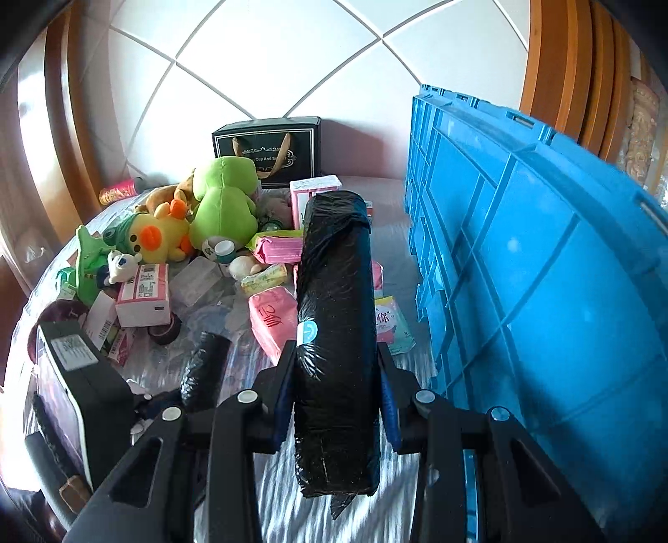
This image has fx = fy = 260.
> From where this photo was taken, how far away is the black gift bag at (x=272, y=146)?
0.565m
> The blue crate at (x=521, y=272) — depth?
0.098m
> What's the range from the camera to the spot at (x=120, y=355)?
0.283m
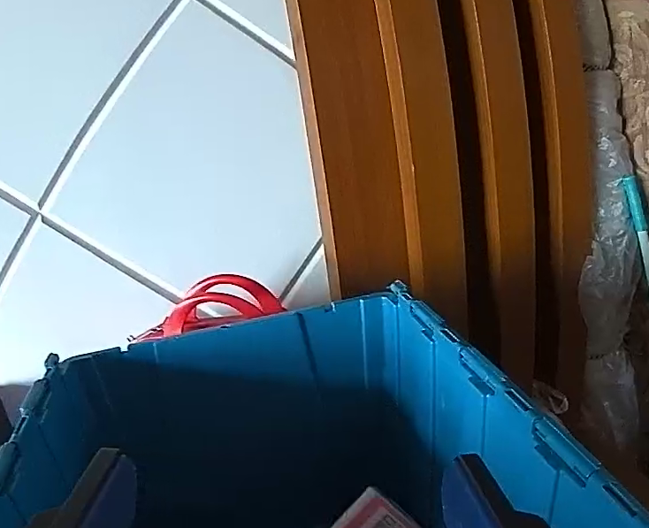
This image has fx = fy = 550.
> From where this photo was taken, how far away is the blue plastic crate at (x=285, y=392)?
0.608m
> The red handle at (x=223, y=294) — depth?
0.737m
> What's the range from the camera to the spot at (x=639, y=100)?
0.921m
